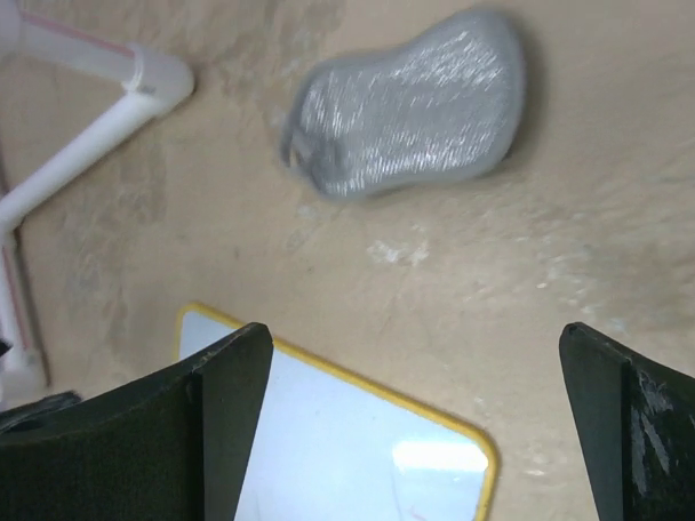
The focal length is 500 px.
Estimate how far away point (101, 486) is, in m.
0.069
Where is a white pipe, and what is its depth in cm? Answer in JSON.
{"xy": [60, 45], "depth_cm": 30.5}
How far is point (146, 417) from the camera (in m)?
0.081
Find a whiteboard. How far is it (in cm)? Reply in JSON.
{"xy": [373, 471], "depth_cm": 33.2}
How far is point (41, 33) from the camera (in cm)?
29.6
